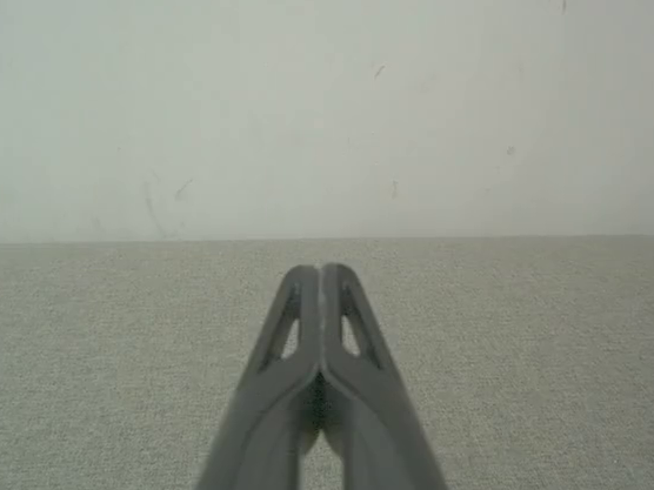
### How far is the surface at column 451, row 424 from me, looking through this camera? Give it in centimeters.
Looks like 29.2 cm.

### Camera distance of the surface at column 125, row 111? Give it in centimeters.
Roughly 56.3 cm from the viewpoint.

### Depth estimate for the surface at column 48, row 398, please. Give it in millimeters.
Close to 308 mm.

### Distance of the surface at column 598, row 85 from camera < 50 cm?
no

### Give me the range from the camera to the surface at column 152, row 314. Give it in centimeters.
37.9 cm.

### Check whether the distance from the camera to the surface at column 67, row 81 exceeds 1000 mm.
no

